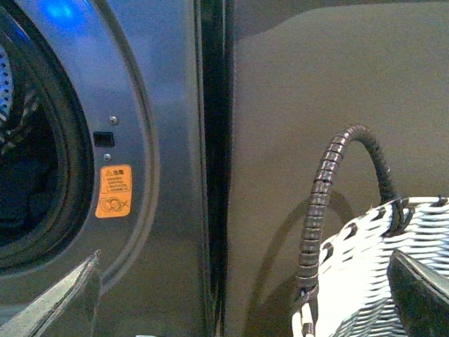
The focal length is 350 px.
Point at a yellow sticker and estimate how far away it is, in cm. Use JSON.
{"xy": [115, 190], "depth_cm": 34.4}
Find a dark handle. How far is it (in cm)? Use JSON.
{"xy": [356, 133], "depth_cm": 23.0}
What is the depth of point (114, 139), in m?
0.316
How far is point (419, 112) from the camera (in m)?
0.301
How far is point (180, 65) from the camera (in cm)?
27.5
